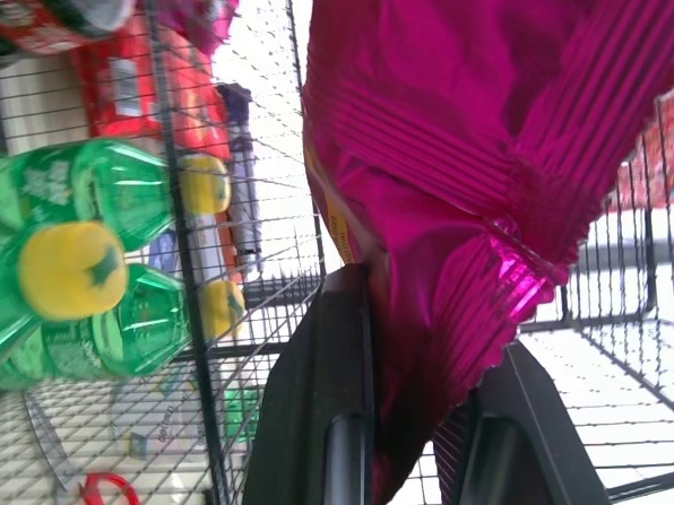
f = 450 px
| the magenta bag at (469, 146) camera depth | 6 centimetres |
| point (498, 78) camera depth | 6 centimetres |
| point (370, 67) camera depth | 7 centimetres |
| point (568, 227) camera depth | 6 centimetres |
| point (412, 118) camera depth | 7 centimetres |
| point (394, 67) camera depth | 7 centimetres |
